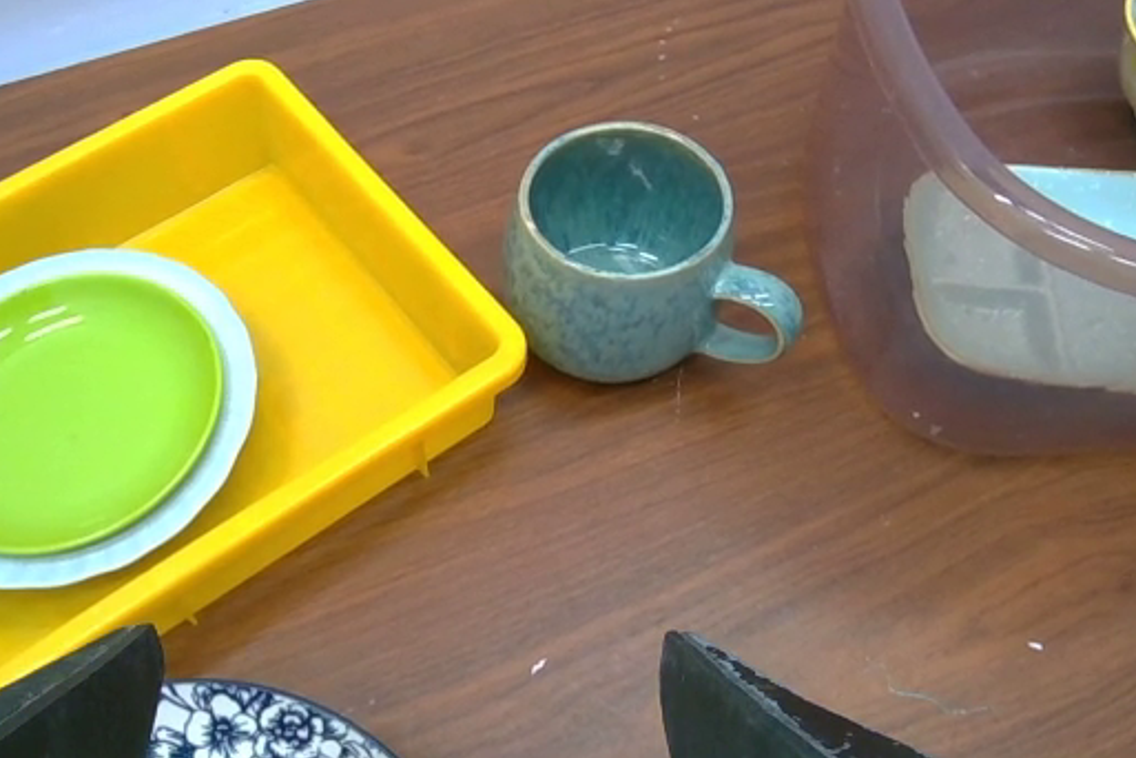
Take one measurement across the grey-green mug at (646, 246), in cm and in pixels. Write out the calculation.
True size ≈ 11.2 cm
Edges: (628, 122), (664, 368)
Size in pixels = √((664 - 628)² + (368 - 122)²) = 249 px
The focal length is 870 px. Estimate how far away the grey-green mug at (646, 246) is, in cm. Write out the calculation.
Distance = focal length × true size / size in pixels = 870 × 11.2 / 249 = 39.1 cm
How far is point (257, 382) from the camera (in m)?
0.440
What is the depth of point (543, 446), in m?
0.420
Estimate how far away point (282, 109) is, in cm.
44.7
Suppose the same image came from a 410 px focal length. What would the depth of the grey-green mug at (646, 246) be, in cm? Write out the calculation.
Distance = focal length × true size / size in pixels = 410 × 11.2 / 249 = 18.4 cm
